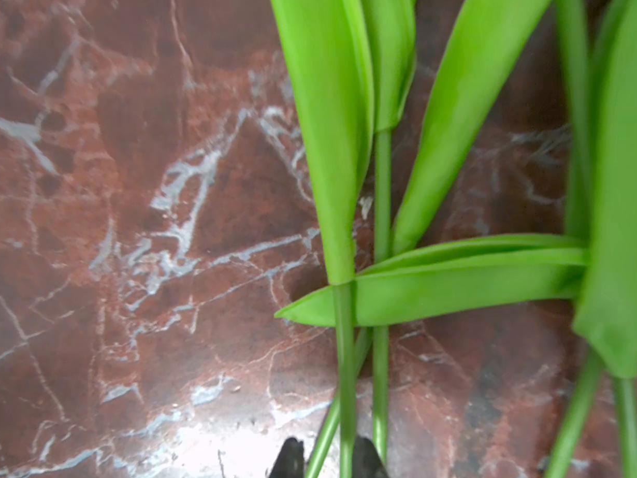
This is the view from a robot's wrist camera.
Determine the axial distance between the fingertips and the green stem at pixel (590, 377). 1.6 cm.
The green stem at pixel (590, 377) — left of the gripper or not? No.
